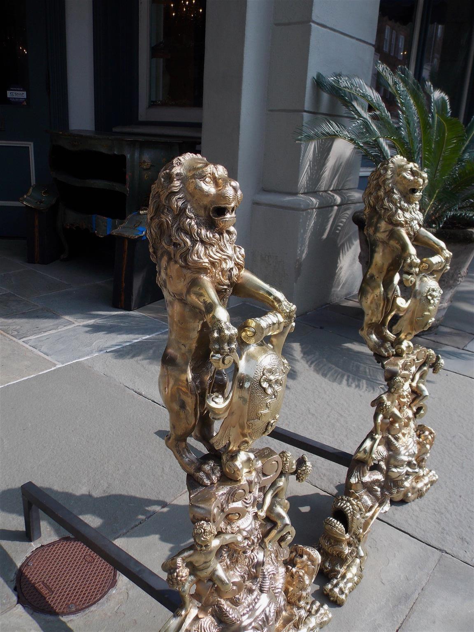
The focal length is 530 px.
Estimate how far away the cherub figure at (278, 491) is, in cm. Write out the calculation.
Edge pixels: (291, 455), (267, 548)
Real span: about 30.2 cm
Span in the image = sqrt((291 - 267)^2 + (548 - 455)^2) = 96 px
Distance = focal length * real span / span in the image = 530 * 30.2 / 96 = 166.7 cm
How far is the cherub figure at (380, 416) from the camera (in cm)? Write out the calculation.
Edge pixels: (399, 376), (368, 467)
Real span: about 39.0 cm
Span in the image = sqrt((399 - 368)^2 + (467 - 376)^2) = 96 px
Distance = focal length * real span / span in the image = 530 * 39.0 / 96 = 215.3 cm
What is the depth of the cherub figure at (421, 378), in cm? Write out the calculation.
Edge pixels: (439, 354), (415, 418)
Real span: about 30.1 cm
Span in the image = sqrt((439 - 415)^2 + (418 - 354)^2) = 68 px
Distance = focal length * real span / span in the image = 530 * 30.1 / 68 = 234.6 cm
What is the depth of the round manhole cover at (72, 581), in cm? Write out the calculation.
Edge pixels: (16, 576), (116, 576)
Real span: about 36.7 cm
Span in the image = 116 - 16 = 100 px
Distance = focal length * real span / span in the image = 530 * 36.7 / 100 = 194.5 cm
